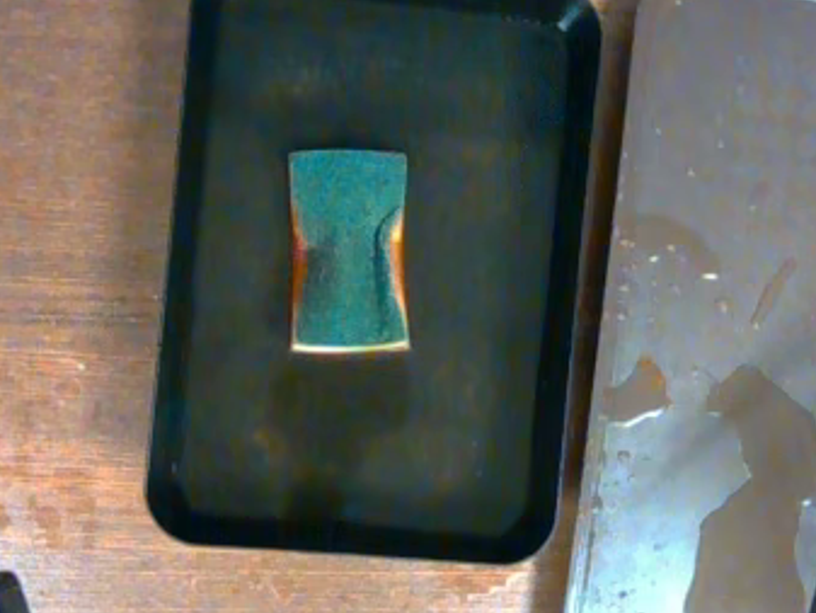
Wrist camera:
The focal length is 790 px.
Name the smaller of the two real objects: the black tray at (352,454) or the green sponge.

green sponge

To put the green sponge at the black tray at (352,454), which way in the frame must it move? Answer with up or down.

down

